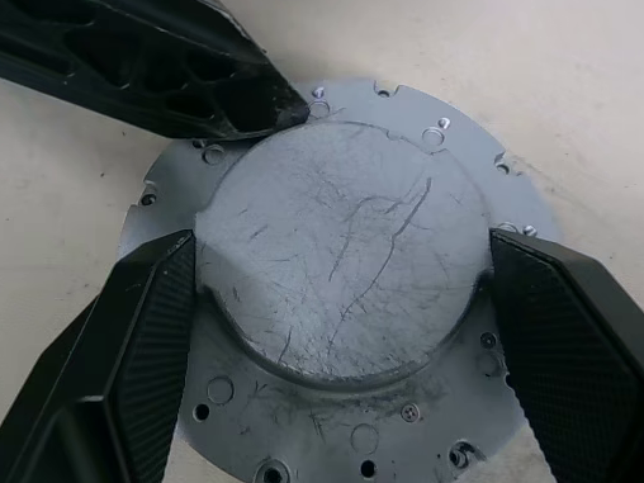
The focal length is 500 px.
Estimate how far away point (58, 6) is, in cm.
7.8
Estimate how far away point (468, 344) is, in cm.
9.1
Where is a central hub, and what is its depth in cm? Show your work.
Location: (342, 235)
Edge pixels: (232, 168), (455, 325)
Apparent size = sqrt((455 - 232)^2 + (325 - 168)^2) = 273 px
True size ≈ 5.2 cm
Distance from the camera = focal length * true size / apparent size = 500 * 5.2 / 273 = 9.5 cm
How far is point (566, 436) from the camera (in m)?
0.070
